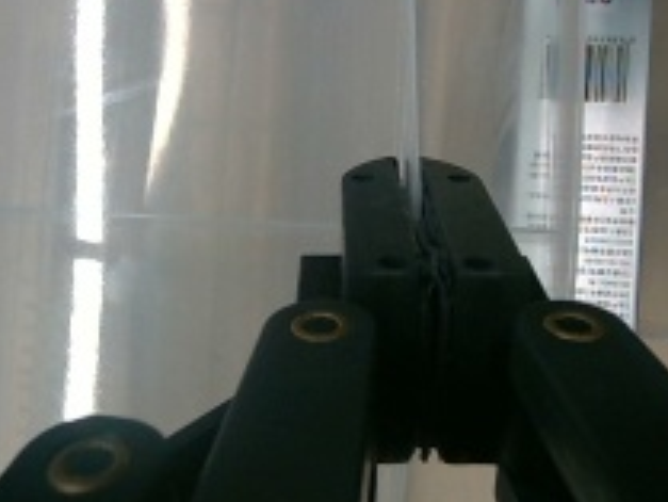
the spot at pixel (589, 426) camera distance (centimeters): 6.2
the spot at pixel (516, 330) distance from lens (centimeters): 7.7
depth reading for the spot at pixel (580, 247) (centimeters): 19.5
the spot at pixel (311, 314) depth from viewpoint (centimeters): 8.1
